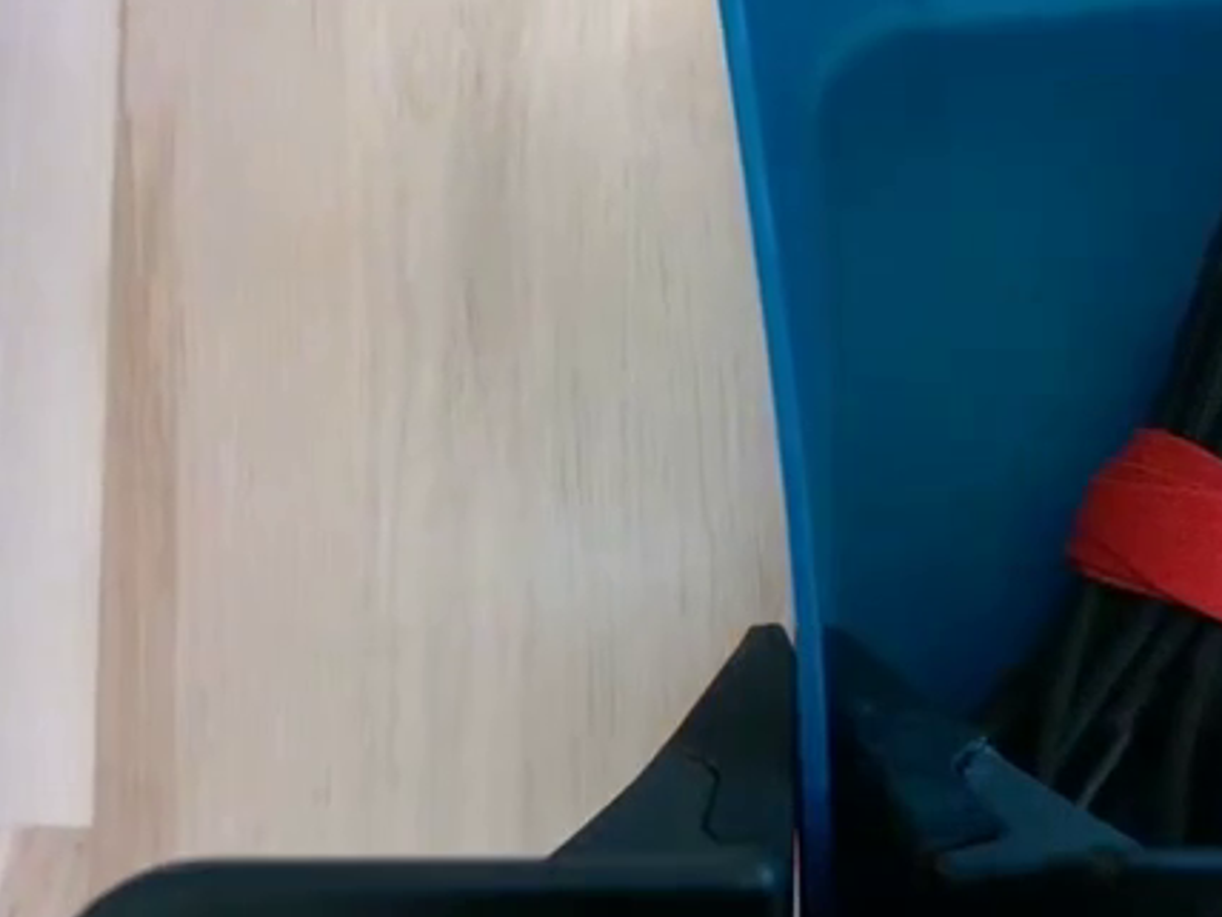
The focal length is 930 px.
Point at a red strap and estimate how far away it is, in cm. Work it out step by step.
Position in the image: (1183, 535)
Opposite edges: (1157, 595), (1213, 454)
Span in pixels = √((1213 − 1157)² + (595 − 454)²) = 152 px
True span ≈ 1.9 cm
Distance from the camera = focal length × true span ÷ span in pixels = 930 × 1.9 ÷ 152 = 11.6 cm
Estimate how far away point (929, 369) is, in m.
0.137
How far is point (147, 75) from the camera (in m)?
0.160
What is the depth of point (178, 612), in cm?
15.1
